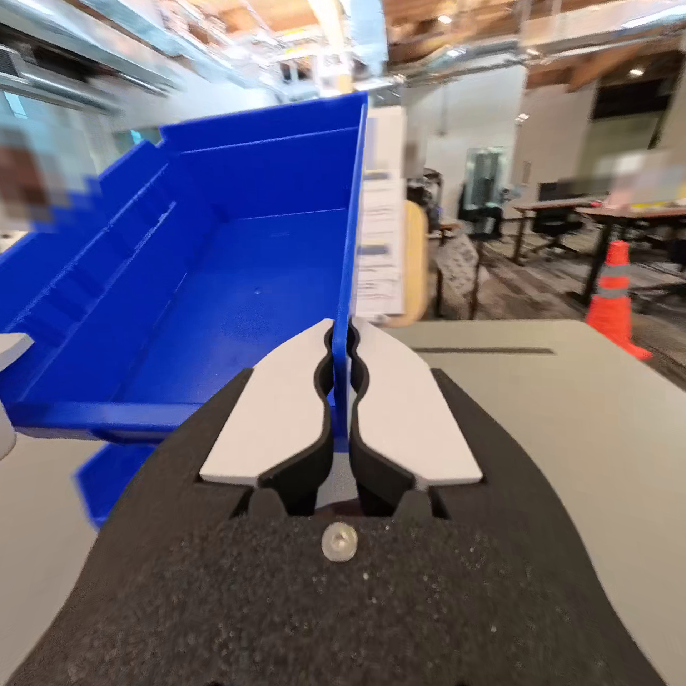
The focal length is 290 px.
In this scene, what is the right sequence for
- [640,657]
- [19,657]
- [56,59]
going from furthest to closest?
[56,59] > [19,657] > [640,657]

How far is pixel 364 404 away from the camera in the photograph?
0.081 meters

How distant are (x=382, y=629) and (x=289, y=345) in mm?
81

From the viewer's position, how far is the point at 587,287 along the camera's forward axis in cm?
247.3

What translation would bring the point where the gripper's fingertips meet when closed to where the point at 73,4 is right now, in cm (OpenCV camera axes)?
(-273.0, -342.0, 277.5)

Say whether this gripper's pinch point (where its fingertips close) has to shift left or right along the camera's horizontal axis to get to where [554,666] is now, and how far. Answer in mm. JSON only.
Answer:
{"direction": "right", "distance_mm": 28}

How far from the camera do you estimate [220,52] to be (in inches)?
154.42

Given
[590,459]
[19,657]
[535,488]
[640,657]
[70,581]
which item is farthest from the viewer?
[590,459]

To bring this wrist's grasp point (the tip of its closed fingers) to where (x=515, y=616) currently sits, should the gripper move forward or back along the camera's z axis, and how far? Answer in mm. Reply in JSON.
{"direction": "back", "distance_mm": 102}

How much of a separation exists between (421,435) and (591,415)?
0.510 metres

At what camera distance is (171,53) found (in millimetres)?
3561

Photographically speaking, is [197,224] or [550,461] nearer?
[197,224]

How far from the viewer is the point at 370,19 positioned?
284.3cm

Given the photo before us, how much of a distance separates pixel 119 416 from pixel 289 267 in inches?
7.36

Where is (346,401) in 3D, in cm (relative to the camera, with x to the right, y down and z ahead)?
(0.2, 2.6, 12.6)

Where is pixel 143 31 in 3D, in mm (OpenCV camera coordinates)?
(-2156, -3354, 3103)

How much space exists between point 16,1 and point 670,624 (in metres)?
4.870

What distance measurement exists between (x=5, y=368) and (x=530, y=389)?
0.622 metres

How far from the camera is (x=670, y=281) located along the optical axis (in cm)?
284.5

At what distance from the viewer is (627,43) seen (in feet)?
13.488

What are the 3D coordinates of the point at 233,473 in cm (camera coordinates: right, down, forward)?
(-2.4, 2.9, 6.4)

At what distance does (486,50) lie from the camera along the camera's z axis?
3.979 metres

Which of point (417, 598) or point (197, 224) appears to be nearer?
point (417, 598)

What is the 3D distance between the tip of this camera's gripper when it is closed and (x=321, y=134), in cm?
23.5

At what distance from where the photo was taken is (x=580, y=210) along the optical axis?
2.526m

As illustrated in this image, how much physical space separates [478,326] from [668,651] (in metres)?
0.603

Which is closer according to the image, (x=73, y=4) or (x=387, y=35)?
(x=73, y=4)
